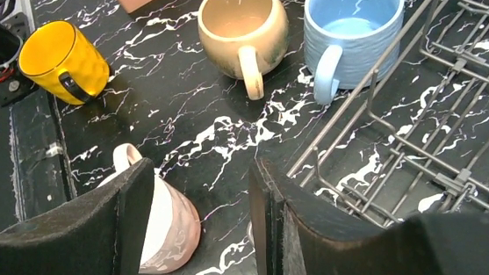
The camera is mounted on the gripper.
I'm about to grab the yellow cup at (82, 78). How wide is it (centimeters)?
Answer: My estimate is 8.1 cm.
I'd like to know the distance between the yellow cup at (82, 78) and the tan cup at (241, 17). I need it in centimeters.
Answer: 21.9 cm
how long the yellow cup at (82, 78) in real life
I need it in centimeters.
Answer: Estimated 11.6 cm.
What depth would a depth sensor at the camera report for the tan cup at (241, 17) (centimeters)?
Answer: Somewhere near 41.0 cm.
